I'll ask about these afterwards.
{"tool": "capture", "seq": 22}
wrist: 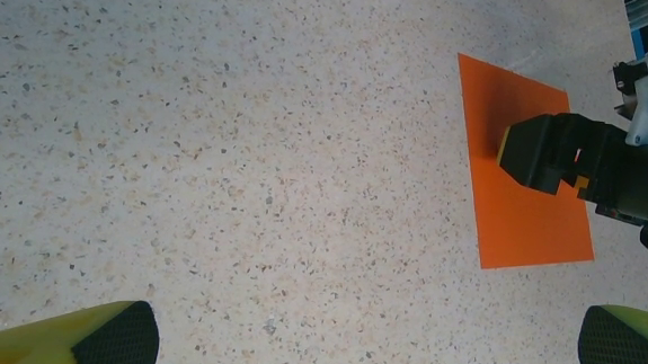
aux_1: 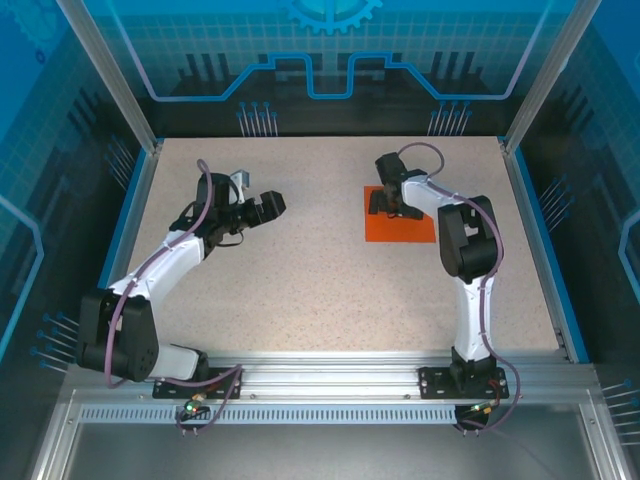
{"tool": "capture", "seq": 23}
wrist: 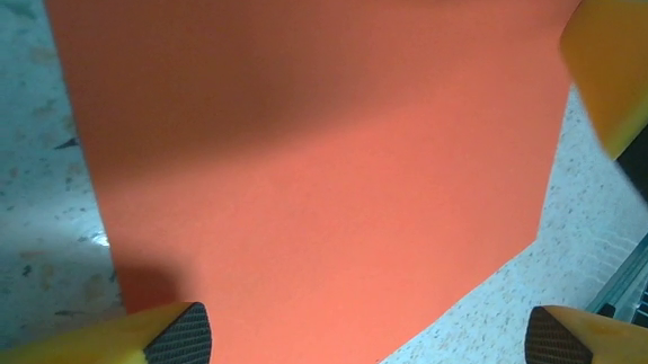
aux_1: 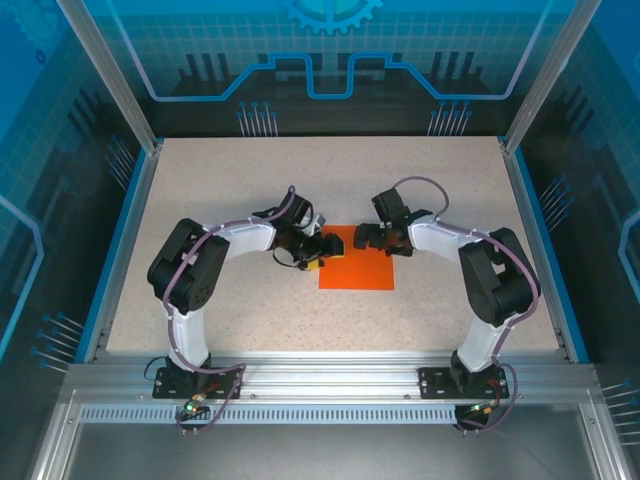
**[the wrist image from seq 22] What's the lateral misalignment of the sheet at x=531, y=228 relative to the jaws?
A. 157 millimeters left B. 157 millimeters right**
B

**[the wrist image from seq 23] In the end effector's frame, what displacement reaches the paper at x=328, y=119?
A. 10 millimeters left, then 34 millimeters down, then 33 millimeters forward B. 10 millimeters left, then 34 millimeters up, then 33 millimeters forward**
B

